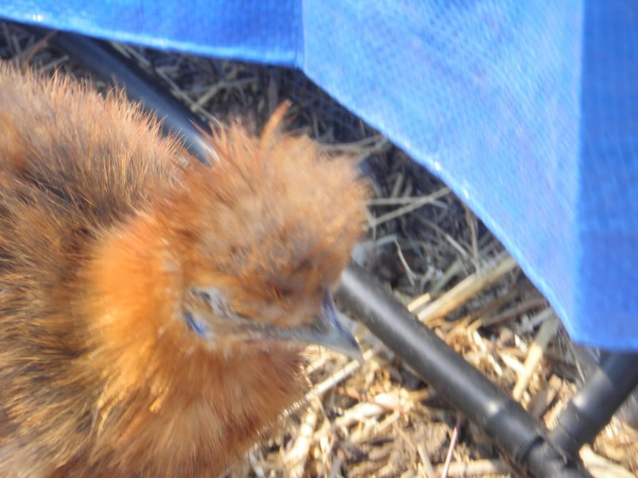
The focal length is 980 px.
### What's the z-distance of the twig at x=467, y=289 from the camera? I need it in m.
0.573 m.

